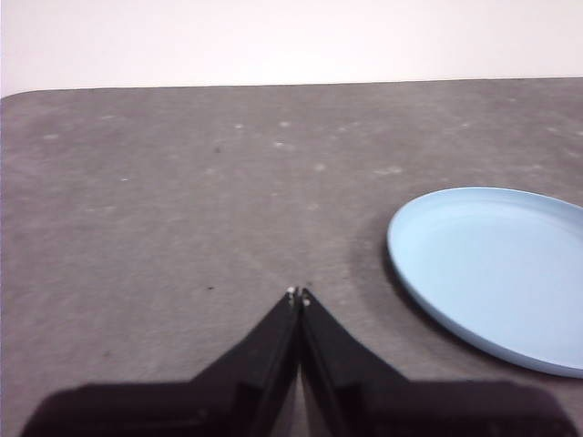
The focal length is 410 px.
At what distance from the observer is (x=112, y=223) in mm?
363

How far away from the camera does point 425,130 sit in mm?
573

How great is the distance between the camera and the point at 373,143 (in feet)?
1.746

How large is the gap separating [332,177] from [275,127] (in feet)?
0.530

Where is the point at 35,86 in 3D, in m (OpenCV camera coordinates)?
(-0.430, -0.217, 0.681)

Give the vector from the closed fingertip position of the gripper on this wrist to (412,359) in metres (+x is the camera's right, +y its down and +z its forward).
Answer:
(0.068, 0.056, 0.129)

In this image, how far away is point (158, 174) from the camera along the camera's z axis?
0.444m

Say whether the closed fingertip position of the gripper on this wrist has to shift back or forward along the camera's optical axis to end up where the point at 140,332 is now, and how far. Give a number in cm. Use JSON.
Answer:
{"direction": "forward", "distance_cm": 14.0}

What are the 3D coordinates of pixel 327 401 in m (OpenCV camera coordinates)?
(0.006, 0.035, 0.079)

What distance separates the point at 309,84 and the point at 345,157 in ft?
1.005

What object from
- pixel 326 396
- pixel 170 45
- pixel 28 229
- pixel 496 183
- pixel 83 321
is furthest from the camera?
pixel 170 45

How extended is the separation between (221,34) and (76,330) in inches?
22.29

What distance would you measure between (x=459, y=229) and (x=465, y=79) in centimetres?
54.7

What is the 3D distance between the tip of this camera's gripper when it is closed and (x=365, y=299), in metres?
0.179

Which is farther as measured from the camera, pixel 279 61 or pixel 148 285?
pixel 279 61

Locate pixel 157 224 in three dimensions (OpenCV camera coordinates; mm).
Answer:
(-124, 5, 365)

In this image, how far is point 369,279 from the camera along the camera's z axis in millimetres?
311

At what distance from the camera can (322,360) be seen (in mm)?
86

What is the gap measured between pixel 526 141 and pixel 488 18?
0.324m

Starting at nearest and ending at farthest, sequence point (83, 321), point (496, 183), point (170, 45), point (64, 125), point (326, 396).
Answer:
point (326, 396), point (83, 321), point (496, 183), point (64, 125), point (170, 45)

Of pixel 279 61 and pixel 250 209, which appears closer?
pixel 250 209

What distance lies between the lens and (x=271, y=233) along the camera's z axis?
0.358 metres

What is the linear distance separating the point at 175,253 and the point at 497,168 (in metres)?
0.370

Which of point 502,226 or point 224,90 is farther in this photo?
point 224,90

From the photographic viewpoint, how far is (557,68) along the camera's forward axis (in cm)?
81.6

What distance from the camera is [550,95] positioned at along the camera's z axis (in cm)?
72.0

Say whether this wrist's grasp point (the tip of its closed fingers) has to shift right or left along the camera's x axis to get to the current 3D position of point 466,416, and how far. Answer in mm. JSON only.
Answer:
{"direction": "right", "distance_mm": 20}
